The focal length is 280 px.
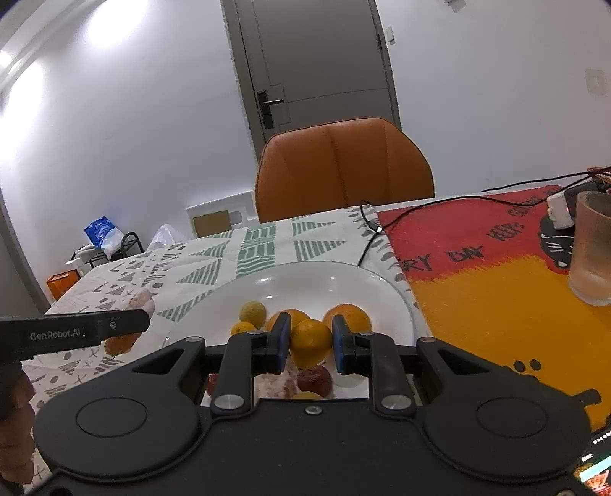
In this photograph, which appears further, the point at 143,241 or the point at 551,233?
the point at 143,241

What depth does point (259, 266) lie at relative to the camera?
15.07 inches

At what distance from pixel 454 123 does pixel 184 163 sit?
151.6 centimetres

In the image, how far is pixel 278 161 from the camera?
713 millimetres

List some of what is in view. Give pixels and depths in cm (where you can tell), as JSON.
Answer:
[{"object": "frosted cup", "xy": [594, 248]}, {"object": "dark red fruit", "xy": [315, 379], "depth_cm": 17.4}, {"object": "small orange fruit", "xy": [244, 328]}, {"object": "pale yellow fruit", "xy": [252, 311], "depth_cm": 26.0}, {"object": "white charger", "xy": [559, 208]}, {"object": "red-and-orange mat", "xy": [496, 274], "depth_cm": 27.6}]

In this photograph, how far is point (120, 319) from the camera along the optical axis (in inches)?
5.82

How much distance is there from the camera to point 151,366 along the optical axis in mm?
70

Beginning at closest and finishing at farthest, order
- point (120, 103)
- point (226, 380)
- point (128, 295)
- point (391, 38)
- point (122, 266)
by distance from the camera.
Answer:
point (226, 380), point (128, 295), point (122, 266), point (391, 38), point (120, 103)

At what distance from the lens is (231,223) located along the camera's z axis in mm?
1750

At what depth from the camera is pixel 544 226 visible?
0.333 meters

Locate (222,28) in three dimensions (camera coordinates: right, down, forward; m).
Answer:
(-0.545, -1.334, 1.239)

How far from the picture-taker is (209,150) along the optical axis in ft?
5.174

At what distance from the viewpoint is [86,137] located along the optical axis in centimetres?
142.3

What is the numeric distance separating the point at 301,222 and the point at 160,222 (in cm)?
161.5

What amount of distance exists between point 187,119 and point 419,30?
136.9cm

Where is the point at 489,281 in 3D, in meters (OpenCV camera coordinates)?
(0.193, 0.032, 0.268)

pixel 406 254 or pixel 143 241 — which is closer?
pixel 406 254

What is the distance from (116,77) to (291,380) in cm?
210.3
